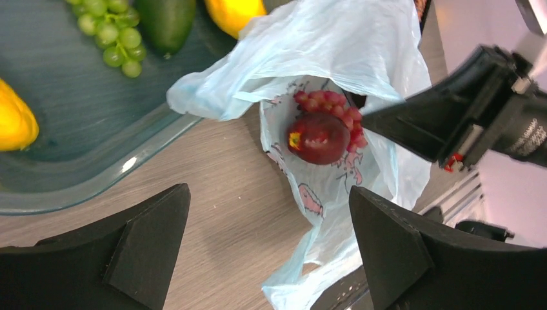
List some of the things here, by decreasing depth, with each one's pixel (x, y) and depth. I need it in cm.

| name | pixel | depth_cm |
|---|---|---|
| red grape bunch | [333, 103] | 40.1 |
| red apple | [317, 138] | 35.9 |
| dark green tray | [97, 124] | 28.3 |
| green avocado | [166, 25] | 27.8 |
| green grape bunch | [112, 24] | 26.4 |

